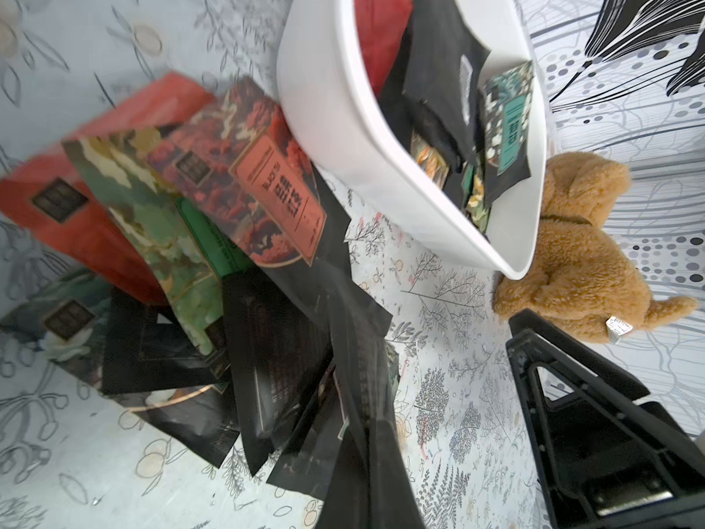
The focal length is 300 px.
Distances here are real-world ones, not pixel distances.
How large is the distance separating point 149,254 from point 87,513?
91 mm

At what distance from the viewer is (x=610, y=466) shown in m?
0.13

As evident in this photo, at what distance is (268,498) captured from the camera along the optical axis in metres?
0.16

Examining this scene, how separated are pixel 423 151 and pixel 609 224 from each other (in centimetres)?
73.3

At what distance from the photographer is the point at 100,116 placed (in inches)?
3.86

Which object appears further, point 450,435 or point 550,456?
point 450,435

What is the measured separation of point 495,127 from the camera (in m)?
0.22

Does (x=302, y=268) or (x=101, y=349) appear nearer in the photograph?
(x=101, y=349)

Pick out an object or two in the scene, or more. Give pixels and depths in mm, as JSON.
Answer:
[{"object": "loose tea bags", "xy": [227, 213], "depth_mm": 111}]

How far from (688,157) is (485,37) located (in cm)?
67.6

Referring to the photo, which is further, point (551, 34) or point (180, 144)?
point (551, 34)

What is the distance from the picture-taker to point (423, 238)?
0.715 feet

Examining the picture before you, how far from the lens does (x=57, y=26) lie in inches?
3.95

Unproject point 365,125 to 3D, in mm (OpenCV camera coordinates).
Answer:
(5, -49, 113)

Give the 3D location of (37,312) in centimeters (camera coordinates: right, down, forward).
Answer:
(-9.5, 1.3, 9.5)

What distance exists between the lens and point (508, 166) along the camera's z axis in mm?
250

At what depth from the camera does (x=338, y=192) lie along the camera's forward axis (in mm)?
186

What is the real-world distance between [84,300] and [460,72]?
0.20 m
